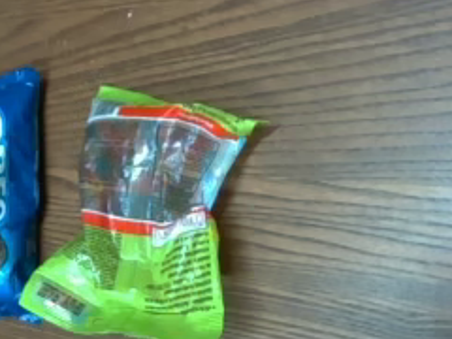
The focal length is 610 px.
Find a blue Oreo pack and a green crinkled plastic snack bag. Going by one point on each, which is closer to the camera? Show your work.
Blue Oreo pack: at (8, 93), depth ~ 46.5 cm
Green crinkled plastic snack bag: at (129, 283), depth ~ 38.7 cm
Comparison: 38.7 < 46.5
Closer: green crinkled plastic snack bag
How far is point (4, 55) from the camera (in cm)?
50.3
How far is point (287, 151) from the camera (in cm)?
38.7
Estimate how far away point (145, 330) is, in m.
0.382
